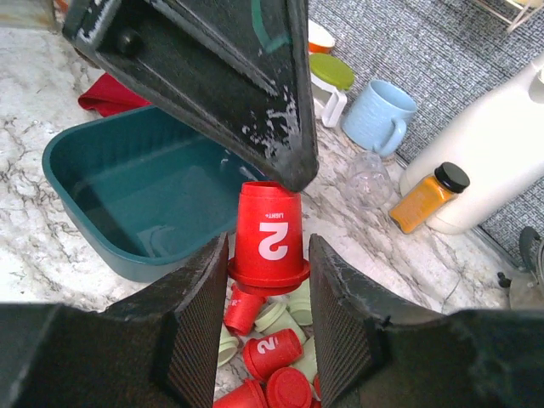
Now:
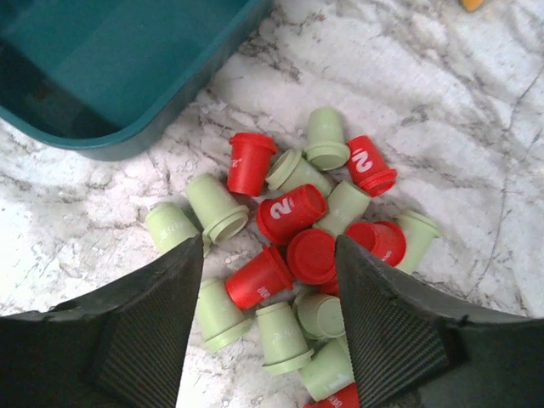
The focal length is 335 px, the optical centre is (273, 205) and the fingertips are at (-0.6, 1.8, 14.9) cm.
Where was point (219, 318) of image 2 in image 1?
out of view
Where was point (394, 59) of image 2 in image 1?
[355, 253]
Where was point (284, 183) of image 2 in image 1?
[270, 326]
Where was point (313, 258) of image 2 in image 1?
[289, 394]
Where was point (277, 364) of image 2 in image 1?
out of view
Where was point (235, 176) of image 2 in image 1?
[232, 312]
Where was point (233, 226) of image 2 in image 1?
[224, 354]
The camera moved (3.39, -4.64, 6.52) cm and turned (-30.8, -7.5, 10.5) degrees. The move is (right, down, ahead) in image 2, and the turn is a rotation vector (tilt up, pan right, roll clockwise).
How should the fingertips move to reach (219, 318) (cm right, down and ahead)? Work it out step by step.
Same point in image 1: out of view, so can't triangulate
Depth ≈ 21.8 cm
Right of the camera = (x - centre x) * depth / focal length = (219 - 273) * 21.8 / 335 = -3.5 cm
Down from the camera = (y - centre y) * depth / focal length = (318 - 205) * 21.8 / 335 = 7.4 cm
From the fingertips = (right, down, depth) - fingertips = (-3.5, 7.4, 21.8) - (-0.6, 1.8, 14.9) = (-2.9, 5.6, 6.9) cm
Would closing now pinch that exact spot? no
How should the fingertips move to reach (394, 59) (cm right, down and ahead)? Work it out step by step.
Same point in image 1: (355, 253)
Lens distortion: small, but there's too little parallax to triangulate reliably
Depth ≈ 30.6 cm
Right of the camera ≈ 11.2 cm
Down from the camera ≈ -13.6 cm
From the fingertips = (right, down, depth) - fingertips = (11.2, -13.6, 30.6) - (-0.6, 1.8, 14.9) = (11.8, -15.4, 15.7) cm
Would closing now pinch that exact spot? no
